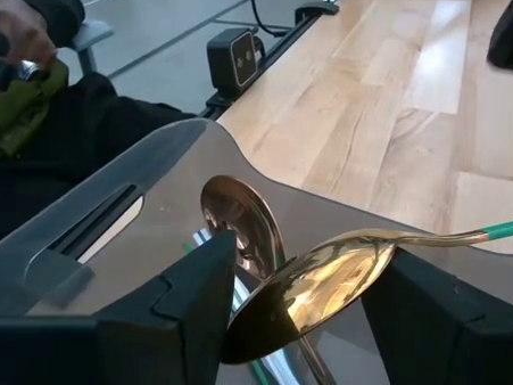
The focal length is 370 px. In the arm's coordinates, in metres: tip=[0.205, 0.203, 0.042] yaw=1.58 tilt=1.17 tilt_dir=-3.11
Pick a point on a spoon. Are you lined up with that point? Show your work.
Spoon: pixel (333, 271)
Where the gripper would land if it went straight down: (299, 343)
Error right in the image ≈ 0.007 m
Error up in the image ≈ -0.015 m, after correcting for the viewing angle (in raw pixels, the point is above the landing spot)
Image right, in the arm's axes = (cos(yaw), sin(yaw)) = (cos(1.58), sin(1.58)) = (-0.009, 1.000)
Image up, in the arm's axes = (-sin(yaw), cos(yaw)) = (-1.000, -0.009)
Move = error right * image right + error up * image up = 0.007 * (-0.009, 1.000) + (-0.015) * (-1.000, -0.009) = (0.015, 0.007) m
Target = tip + move = (0.205, 0.203) + (0.015, 0.007) = (0.220, 0.210) m
Distance to move = sqrt(0.015^2 + 0.007^2) = 0.017 m
Lined up (within 0.02 m)? 0.017 < 0.02, so yes
